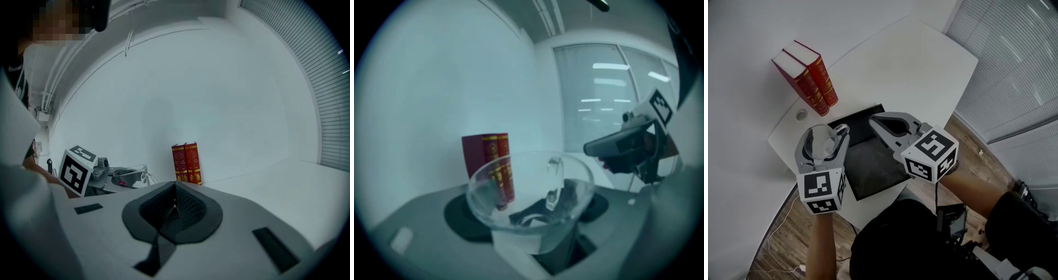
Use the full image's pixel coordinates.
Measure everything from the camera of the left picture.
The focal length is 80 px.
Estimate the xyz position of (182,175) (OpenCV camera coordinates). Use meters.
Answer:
(0.028, 0.141, 0.319)

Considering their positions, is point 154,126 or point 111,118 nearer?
point 154,126

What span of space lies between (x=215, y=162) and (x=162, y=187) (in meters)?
0.452

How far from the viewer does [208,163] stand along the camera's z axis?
462 mm

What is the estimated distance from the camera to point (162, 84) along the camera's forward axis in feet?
1.606

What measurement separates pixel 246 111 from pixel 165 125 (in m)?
0.518

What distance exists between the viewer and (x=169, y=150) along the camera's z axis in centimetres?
49.6

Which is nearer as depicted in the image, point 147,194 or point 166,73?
point 147,194

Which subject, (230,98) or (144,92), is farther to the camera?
(144,92)

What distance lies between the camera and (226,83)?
419 millimetres

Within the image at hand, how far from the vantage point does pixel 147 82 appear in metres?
0.507

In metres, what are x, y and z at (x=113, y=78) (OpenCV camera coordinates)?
(-0.585, -0.583, 0.565)

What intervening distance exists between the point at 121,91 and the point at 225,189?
97.1cm

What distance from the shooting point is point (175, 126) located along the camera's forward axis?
48.6cm

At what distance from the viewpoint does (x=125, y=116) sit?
543mm

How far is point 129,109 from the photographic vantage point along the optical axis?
534 mm

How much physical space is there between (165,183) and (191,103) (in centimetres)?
47.1
